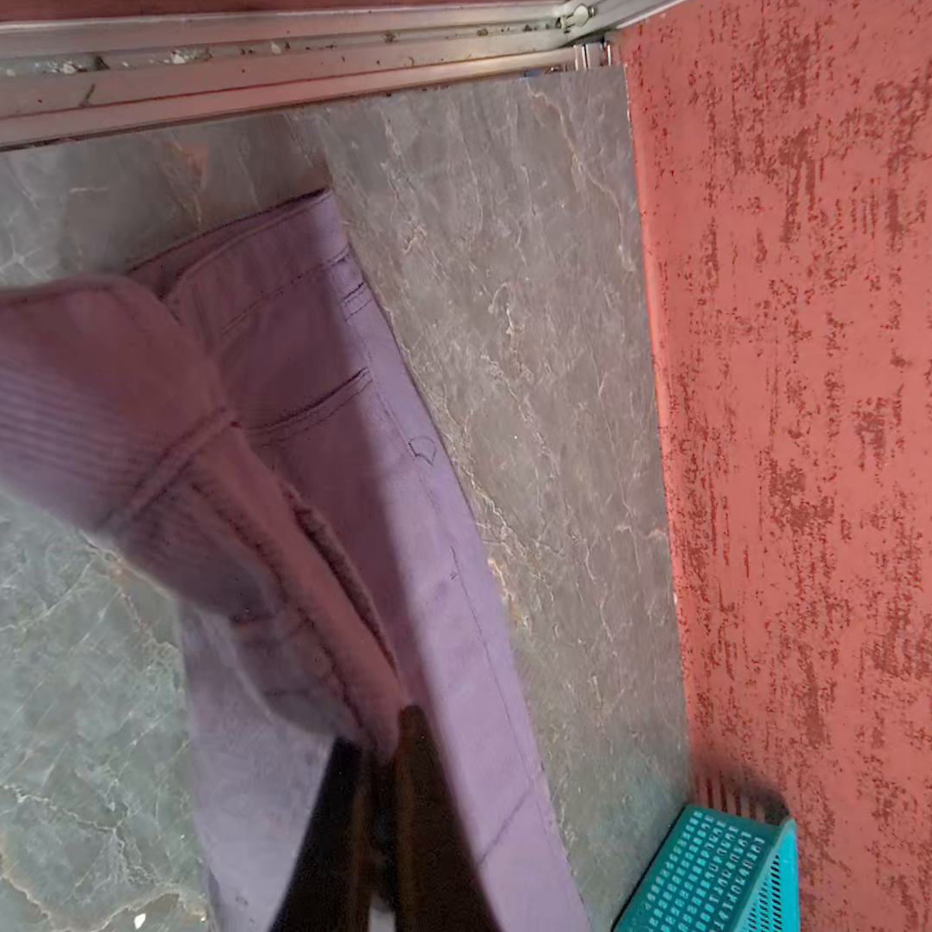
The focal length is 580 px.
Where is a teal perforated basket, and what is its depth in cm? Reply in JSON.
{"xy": [722, 879], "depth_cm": 61.7}
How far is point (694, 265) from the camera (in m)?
0.540
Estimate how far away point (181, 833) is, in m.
0.299
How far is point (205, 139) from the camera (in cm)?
27.4
